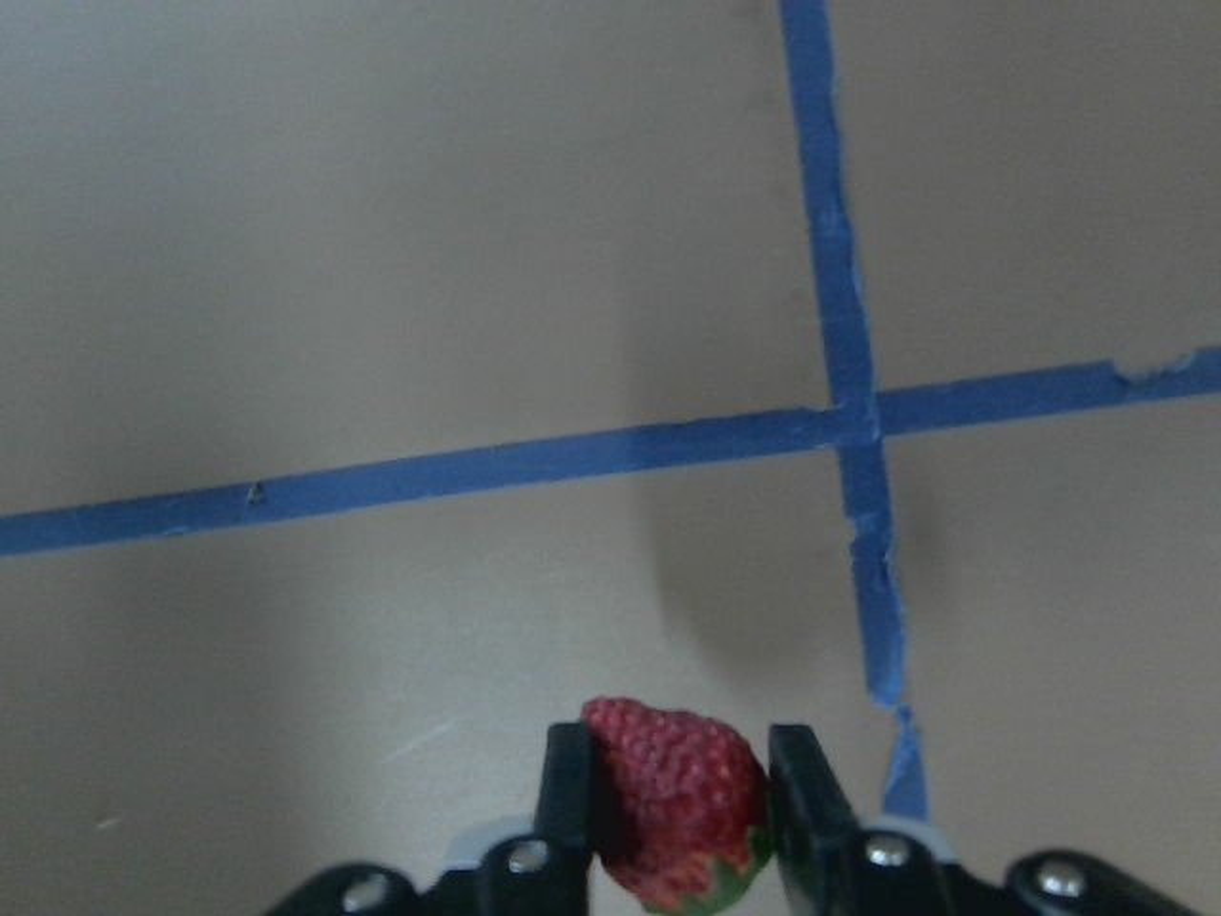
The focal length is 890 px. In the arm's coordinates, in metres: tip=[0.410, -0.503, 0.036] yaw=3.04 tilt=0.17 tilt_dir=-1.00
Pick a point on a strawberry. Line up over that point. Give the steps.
Strawberry: at (678, 802)
Where the gripper would land: (680, 779)
Error right in the picture ≈ 0.001 m
Error up in the picture ≈ 0.002 m
Picture right, in the arm's axes = (cos(yaw), sin(yaw)) = (cos(3.04), sin(3.04)) = (-0.995, 0.101)
Picture up, in the arm's axes = (-sin(yaw), cos(yaw)) = (-0.101, -0.995)
Move = error right * picture right + error up * picture up = 0.001 * (-0.995, 0.101) + 0.002 * (-0.101, -0.995) = (-0.001, -0.002) m
Goal = tip + move = (0.410, -0.503) + (-0.001, -0.002) = (0.409, -0.505) m
Length of the move = sqrt((-0.001)^2 + (-0.002)^2) = 0.002 m
Lined up to begin with (within 0.02 m)? 0.002 < 0.02, so yes
